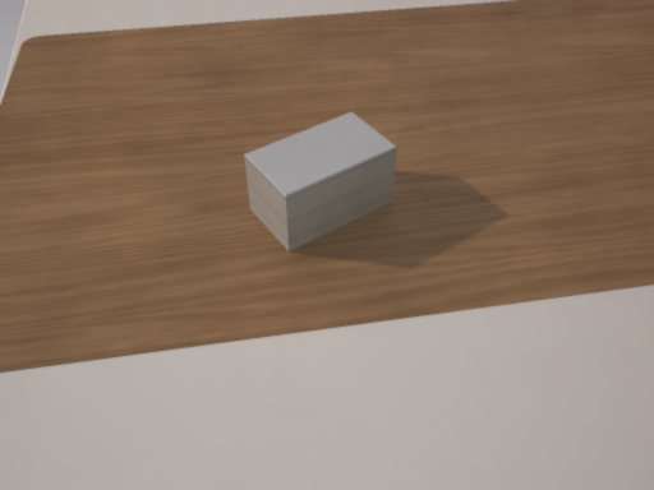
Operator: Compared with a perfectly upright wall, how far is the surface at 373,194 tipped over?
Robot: about 0 degrees
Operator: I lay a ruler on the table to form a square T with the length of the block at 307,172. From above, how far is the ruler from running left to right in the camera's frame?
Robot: about 55 degrees
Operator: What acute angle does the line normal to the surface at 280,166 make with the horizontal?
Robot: about 90 degrees
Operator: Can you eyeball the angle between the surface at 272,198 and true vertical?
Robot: about 0 degrees
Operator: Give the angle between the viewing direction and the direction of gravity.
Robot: about 44 degrees
